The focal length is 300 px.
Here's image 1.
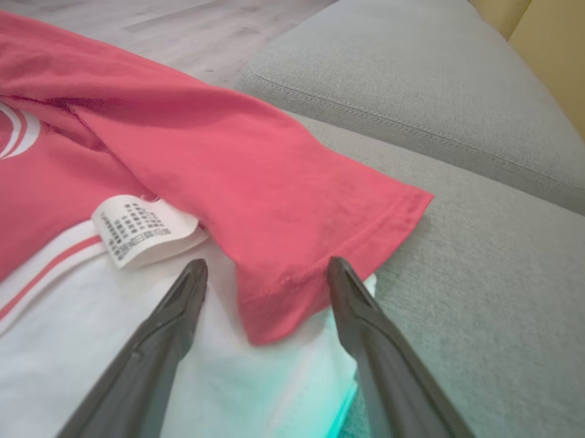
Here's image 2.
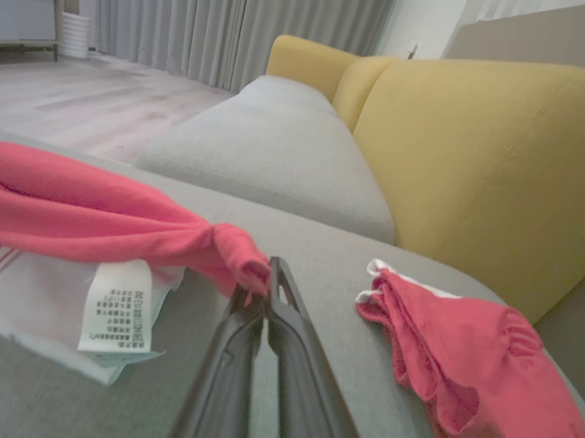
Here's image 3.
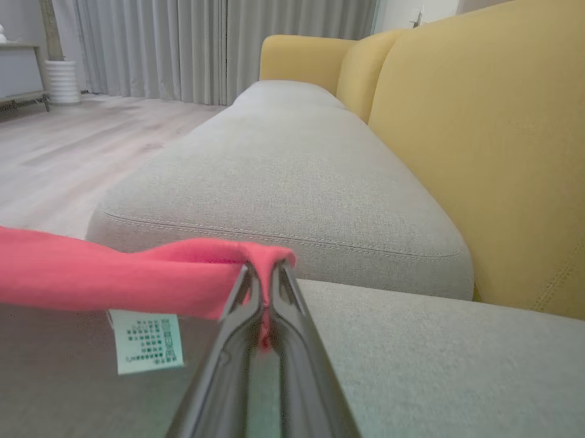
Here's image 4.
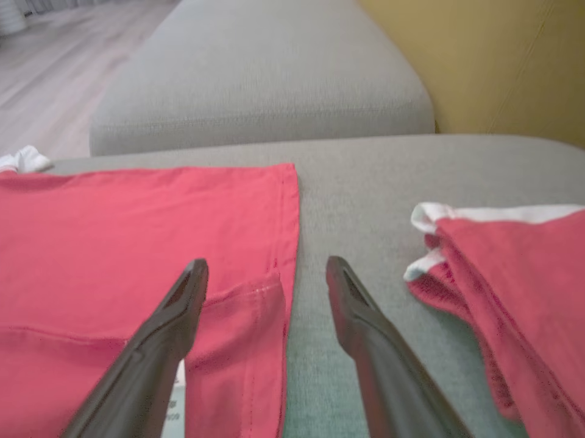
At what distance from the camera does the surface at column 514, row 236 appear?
16.7 centimeters
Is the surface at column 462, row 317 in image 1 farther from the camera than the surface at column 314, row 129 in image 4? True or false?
false
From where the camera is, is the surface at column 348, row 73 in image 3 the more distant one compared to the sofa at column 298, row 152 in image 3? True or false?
true
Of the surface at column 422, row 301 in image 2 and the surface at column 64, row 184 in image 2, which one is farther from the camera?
the surface at column 422, row 301 in image 2
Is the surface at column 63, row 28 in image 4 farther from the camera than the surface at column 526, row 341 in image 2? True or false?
true
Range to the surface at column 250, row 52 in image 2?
334.3 centimeters
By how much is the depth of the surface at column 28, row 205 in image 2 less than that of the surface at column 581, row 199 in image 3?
17.5 centimeters
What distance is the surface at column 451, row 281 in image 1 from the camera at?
15.4 centimeters
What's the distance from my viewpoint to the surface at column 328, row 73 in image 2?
259.9 centimeters
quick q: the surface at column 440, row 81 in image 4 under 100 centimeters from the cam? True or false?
true
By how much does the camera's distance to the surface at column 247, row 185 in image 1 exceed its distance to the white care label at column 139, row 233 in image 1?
3.1 centimeters
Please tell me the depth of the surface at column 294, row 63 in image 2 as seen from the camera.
263.6 centimeters
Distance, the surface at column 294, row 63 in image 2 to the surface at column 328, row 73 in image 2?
29.9 centimeters
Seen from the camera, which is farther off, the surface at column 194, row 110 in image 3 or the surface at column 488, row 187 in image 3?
the surface at column 194, row 110 in image 3
